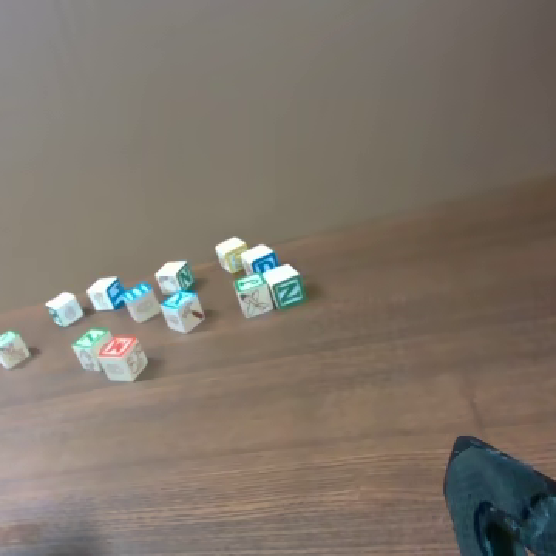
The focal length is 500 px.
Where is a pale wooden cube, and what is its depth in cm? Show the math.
Position in the image: (181, 308)
Opposite edges: (166, 321), (199, 304)
Apparent span = sqrt((199 - 166)**2 + (321 - 304)**2) = 37 px
True span ~ 3.8 cm
Depth = focal length * true span / apparent span = 500 * 3.8 / 37 = 51.4 cm
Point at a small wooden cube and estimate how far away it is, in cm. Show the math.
Position in the image: (122, 355)
Opposite edges: (112, 339), (133, 380)
Apparent span = sqrt((133 - 112)**2 + (380 - 339)**2) = 46 px
True span ~ 4.3 cm
Depth = focal length * true span / apparent span = 500 * 4.3 / 46 = 46.7 cm
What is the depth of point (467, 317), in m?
0.39
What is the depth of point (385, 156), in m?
0.57
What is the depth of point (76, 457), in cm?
39.4
